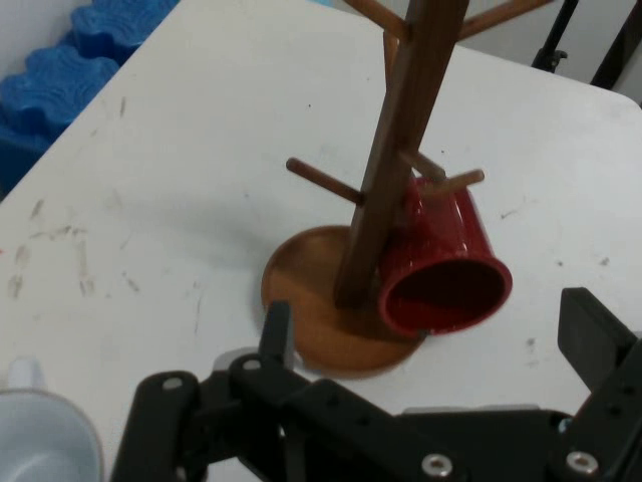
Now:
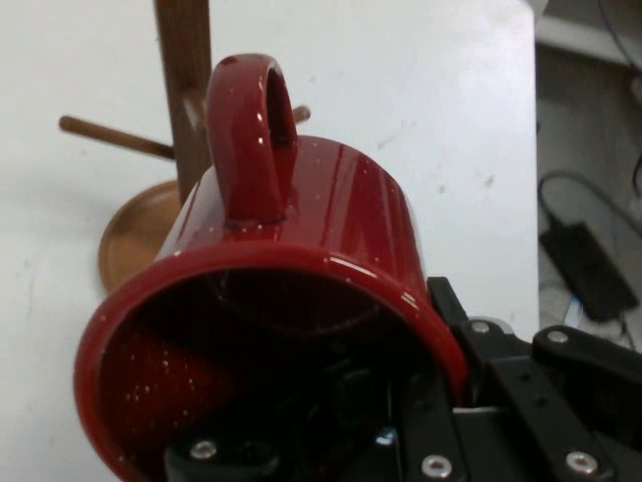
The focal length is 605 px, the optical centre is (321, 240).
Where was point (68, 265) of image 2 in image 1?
[230, 288]
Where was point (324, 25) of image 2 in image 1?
[453, 106]
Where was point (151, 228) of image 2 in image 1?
[305, 264]
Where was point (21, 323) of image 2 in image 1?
[190, 333]
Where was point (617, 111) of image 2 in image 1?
out of view
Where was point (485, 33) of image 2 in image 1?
[599, 127]
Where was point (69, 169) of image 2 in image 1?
[233, 206]
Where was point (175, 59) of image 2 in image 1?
[401, 123]
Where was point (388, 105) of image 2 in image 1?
[510, 181]
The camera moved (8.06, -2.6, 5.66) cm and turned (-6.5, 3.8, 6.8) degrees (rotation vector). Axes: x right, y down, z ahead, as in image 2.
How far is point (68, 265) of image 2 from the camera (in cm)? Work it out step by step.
In image 1: (230, 288)
Lens distortion: small
Corrected for the turn = (230, 288) rotated by (6.5, -3.8, -6.8) degrees = (191, 232)
Shift in x = 191 - 68 = 123 px
Pixels from centre = 191 - 321 = -130 px
Depth = (focal length × move right - pixels from centre × move ahead) / shift = (605 × 8.06 - (-130) × 5.66) / 123 = (4876.3 - (-735.8)) / 123 = 5612.1 / 123 = 45.6 cm
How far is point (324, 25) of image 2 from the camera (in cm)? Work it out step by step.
In image 1: (453, 106)
Lens distortion: small
Corrected for the turn = (453, 106) rotated by (6.5, -3.8, -6.8) degrees = (394, 21)
Shift in x = 394 - 324 = 70 px
Pixels from centre = 394 - 321 = 73 px
Depth = (focal length × move right - pixels from centre × move ahead) / shift = (605 × 8.06 - 73 × 5.66) / 70 = (4876.3 - 413.18) / 70 = 4463.12 / 70 = 63.8 cm
